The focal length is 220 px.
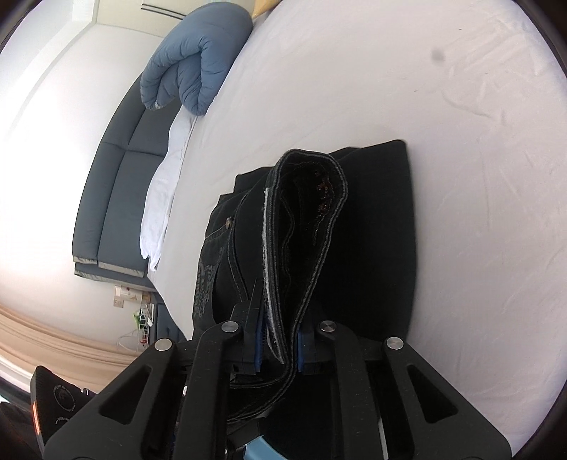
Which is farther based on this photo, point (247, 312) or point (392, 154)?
point (392, 154)

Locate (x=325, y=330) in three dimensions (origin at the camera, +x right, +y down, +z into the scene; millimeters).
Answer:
(14, 38, 83)

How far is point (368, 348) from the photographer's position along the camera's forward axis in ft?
0.255

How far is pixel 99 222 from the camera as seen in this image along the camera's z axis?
4.486 feet

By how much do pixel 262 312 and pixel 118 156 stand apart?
225.1 cm

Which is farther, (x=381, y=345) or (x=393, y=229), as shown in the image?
(x=393, y=229)

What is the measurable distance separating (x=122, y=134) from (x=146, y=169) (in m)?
0.482

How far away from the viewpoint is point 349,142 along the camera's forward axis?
0.181 metres

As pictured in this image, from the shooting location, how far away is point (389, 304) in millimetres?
120

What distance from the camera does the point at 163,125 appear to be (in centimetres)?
171.9

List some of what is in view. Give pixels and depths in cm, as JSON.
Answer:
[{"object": "black pants", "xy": [372, 230], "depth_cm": 14.0}]

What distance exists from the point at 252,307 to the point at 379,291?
0.079 m

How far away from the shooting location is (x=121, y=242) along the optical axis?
146.3 centimetres

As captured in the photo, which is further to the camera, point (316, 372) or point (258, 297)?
point (258, 297)

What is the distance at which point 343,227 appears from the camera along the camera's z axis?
0.502 feet

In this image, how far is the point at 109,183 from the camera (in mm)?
1457

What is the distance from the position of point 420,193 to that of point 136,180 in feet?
7.016

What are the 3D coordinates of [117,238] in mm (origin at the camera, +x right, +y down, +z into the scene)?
(-1433, 22, 1452)
